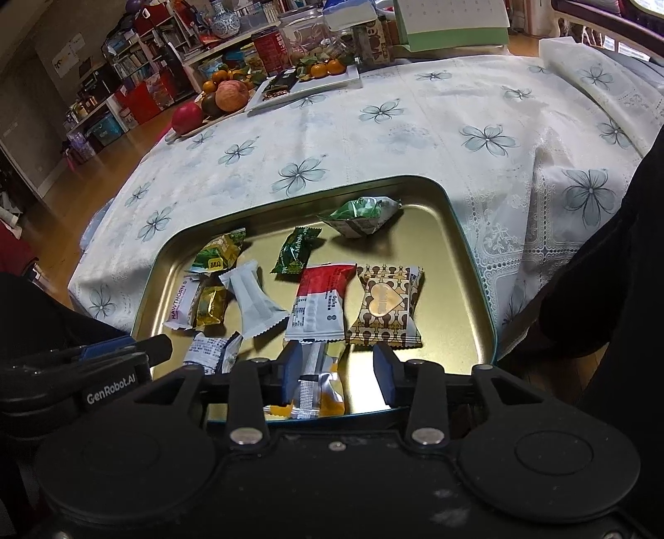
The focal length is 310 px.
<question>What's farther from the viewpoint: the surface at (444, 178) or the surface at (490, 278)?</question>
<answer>The surface at (444, 178).</answer>
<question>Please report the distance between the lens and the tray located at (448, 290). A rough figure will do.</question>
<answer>Around 9 inches.</answer>
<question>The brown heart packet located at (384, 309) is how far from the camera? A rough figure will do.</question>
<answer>Around 8 inches.</answer>
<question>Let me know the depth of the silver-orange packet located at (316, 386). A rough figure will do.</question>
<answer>Around 7 inches.</answer>
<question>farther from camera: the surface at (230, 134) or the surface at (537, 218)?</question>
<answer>The surface at (230, 134).</answer>
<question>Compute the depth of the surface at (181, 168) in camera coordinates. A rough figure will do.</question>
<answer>Around 21 inches.</answer>
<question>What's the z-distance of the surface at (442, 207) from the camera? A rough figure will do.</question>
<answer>Around 10 inches.</answer>
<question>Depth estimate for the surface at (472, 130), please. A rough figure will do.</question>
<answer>Around 14 inches.</answer>
